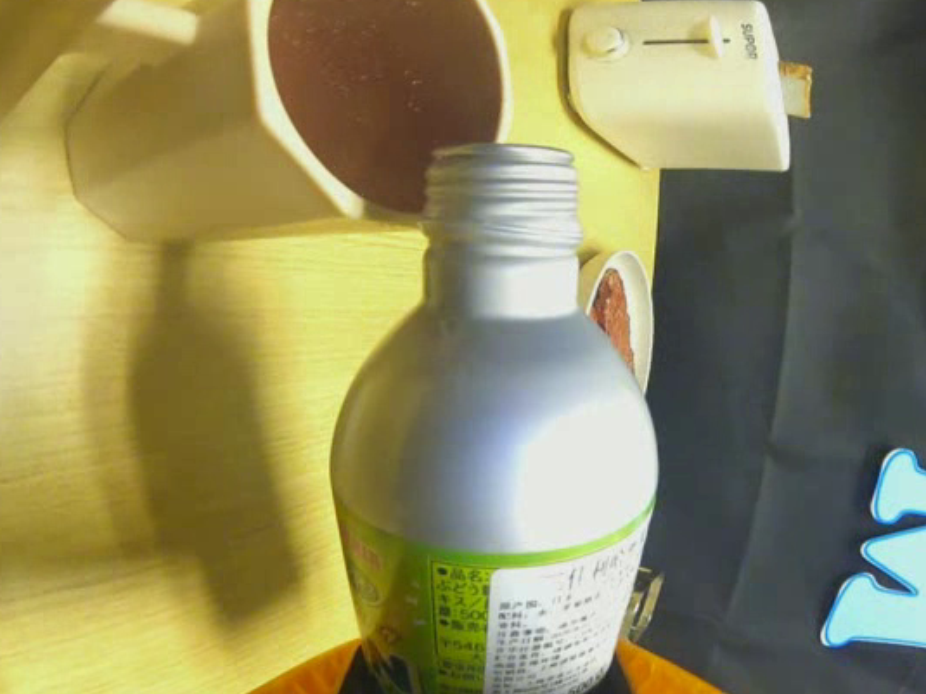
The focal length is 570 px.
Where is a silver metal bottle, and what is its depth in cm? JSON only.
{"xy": [494, 438], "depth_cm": 8.2}
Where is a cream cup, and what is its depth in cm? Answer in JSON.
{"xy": [308, 92], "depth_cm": 17.2}
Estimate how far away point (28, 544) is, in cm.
15.4
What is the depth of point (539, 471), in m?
0.082
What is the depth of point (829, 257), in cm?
58.6
